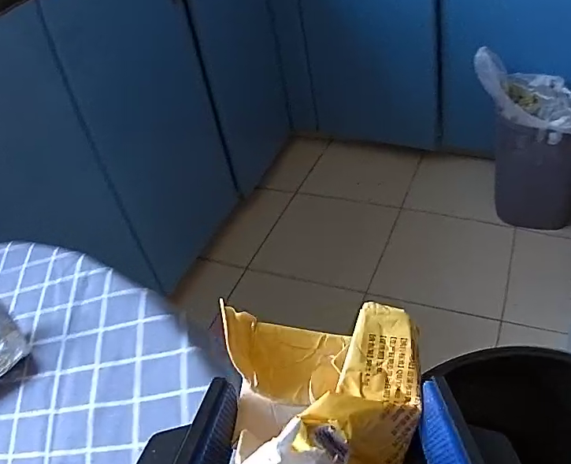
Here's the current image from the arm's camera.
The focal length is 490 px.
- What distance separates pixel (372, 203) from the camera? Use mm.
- Its depth is about 1253 millimetres.
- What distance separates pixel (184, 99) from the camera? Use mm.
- Its depth is about 1013 millimetres.
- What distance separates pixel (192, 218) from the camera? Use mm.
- Its depth is about 1114 millimetres.
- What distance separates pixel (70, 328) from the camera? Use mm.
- Its depth is about 273 millimetres.
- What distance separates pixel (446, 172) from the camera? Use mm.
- Its depth is about 1299 millimetres.
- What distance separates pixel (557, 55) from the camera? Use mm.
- Its depth is about 994 millimetres.
